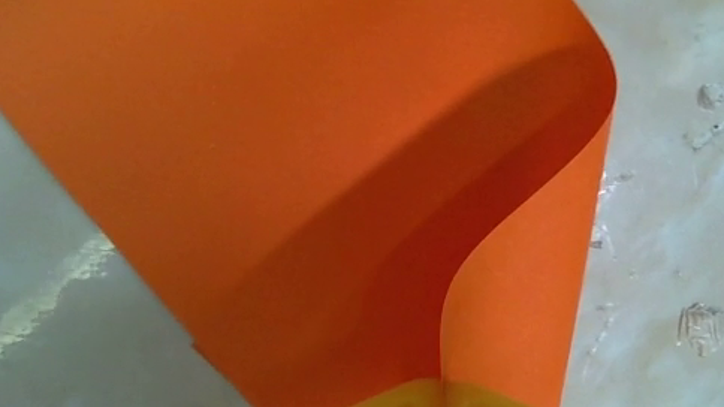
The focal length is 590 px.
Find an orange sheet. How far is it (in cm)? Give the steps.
Location: (326, 108)
Edges: (20, 132), (606, 132)
Size in pixels = 606 - 20 = 586 px
Real size ≈ 11.1 cm
Distance = focal length · real size / size in pixels = 590 · 11.1 / 586 = 11.2 cm
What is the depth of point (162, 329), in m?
0.103
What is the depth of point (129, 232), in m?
0.100
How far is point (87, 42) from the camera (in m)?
0.096
